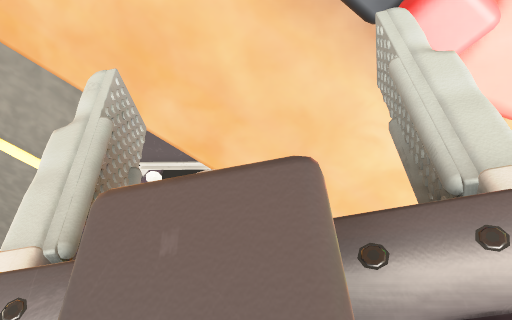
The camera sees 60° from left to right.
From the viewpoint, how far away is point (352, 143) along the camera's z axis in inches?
12.28

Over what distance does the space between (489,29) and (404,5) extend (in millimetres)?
32

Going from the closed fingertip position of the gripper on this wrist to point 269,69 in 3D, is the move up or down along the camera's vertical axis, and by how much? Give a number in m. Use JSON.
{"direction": "up", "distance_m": 0.027}

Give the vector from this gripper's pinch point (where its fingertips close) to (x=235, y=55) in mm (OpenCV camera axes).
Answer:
(-11, -35, 120)

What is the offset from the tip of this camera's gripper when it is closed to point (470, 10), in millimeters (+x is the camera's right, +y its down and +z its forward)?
(80, -24, 4)

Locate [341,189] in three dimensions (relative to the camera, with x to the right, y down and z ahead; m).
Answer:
(0.067, 0.023, 0.346)

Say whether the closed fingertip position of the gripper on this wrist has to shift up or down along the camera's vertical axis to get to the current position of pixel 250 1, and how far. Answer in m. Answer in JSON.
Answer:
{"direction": "up", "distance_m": 0.060}

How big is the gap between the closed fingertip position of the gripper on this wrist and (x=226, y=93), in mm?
143

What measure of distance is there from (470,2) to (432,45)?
0.020 m

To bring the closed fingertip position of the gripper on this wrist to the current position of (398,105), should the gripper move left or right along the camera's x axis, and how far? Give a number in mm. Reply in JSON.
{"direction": "right", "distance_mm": 44}

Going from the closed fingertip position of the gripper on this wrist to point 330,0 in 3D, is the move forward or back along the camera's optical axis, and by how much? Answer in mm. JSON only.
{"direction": "forward", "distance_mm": 87}

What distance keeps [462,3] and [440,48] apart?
0.018m

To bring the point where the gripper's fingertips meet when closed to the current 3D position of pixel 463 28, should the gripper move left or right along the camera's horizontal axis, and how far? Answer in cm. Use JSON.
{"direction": "right", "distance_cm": 7.9}

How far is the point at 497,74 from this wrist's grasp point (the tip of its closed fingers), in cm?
12.0

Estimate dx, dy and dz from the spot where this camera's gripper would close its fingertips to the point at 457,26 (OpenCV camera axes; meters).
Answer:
(0.077, -0.020, 0.009)

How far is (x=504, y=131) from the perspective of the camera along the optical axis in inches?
3.68

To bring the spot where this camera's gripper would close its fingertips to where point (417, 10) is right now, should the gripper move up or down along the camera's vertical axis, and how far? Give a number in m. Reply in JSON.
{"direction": "up", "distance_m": 0.026}

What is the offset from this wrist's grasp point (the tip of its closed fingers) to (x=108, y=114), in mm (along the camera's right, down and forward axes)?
(-44, 16, -19)

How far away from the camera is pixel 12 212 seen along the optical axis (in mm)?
1856

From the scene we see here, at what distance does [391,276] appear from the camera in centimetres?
6.5
